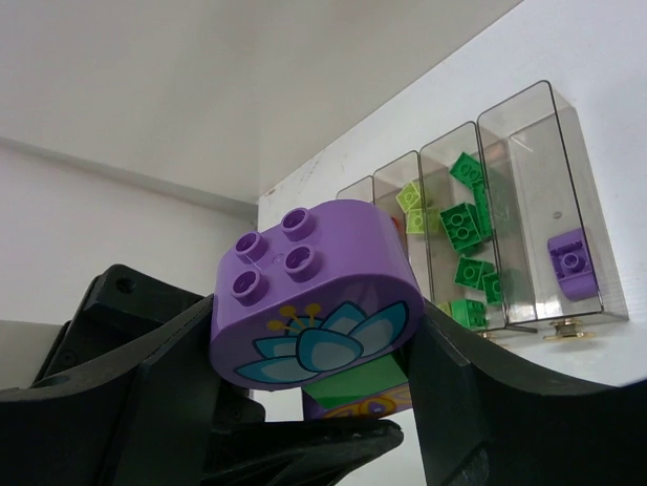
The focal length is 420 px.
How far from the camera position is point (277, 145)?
759mm

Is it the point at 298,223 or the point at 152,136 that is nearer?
the point at 298,223

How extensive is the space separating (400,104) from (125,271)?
1.791 feet

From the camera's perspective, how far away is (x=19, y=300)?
2.226 feet

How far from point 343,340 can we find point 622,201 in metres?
0.368

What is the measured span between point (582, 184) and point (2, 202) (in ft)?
2.815

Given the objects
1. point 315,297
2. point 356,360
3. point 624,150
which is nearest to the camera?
point 315,297

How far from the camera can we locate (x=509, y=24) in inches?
19.75

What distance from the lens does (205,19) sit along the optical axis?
50.5 cm

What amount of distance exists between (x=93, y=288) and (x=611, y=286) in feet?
1.306

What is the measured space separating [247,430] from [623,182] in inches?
15.49

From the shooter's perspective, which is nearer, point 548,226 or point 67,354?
point 67,354

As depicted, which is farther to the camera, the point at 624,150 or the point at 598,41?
the point at 598,41

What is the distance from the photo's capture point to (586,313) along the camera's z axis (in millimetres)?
351

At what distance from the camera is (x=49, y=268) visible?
0.721m

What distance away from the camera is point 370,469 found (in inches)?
20.92

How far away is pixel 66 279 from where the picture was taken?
732mm

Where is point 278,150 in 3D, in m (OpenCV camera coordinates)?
(-0.084, -0.171, 0.774)

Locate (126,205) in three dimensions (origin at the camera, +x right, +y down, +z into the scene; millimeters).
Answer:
(-400, -76, 844)

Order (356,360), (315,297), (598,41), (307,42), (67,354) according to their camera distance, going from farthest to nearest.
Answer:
(307,42) > (598,41) > (67,354) > (356,360) > (315,297)

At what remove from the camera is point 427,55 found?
569mm

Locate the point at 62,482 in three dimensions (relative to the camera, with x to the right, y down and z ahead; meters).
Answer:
(-0.039, 0.036, 0.062)

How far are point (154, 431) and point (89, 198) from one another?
83.7 centimetres
